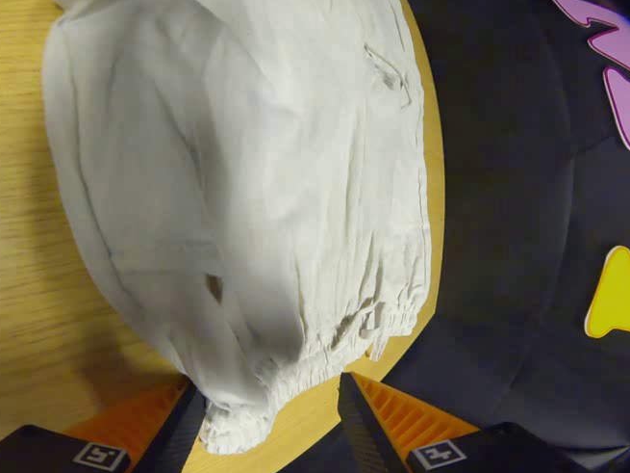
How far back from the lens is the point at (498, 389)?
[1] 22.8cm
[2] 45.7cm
2

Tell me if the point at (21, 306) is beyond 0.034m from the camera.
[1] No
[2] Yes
2

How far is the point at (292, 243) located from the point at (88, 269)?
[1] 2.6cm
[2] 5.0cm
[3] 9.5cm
3

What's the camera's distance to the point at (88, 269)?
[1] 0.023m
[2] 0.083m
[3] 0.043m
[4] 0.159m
2

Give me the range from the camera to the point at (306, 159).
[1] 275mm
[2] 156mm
2

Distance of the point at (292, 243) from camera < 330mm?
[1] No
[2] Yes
2

